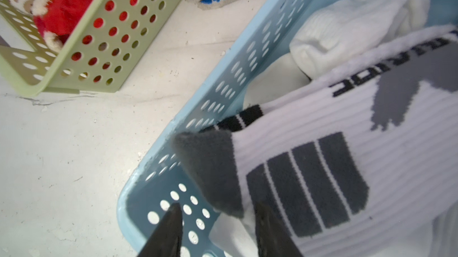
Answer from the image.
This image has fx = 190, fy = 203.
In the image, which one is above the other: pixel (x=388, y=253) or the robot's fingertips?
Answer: The robot's fingertips appear above pixel (x=388, y=253) in the image.
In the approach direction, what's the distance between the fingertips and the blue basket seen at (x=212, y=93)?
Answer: Roughly 46 millimetres ahead of the tips.
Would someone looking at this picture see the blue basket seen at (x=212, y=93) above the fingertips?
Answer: Yes.
